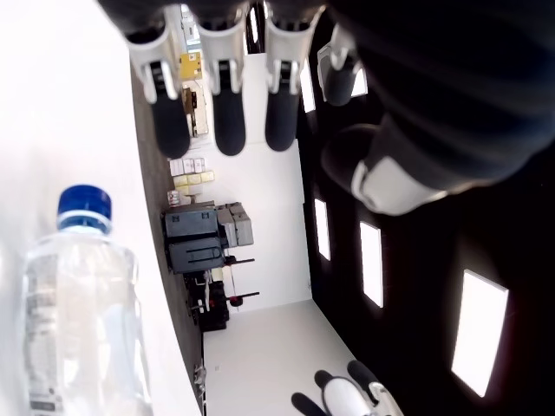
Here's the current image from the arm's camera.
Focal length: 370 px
How far away from the viewer does the bottle sit? Looks like 114 mm.
What depth does the camera see the spot at pixel x=76, y=81 at? Close to 240 mm.
which one is more distant the spot at pixel x=58, y=154 or the spot at pixel x=479, y=371 That's the spot at pixel x=479, y=371.
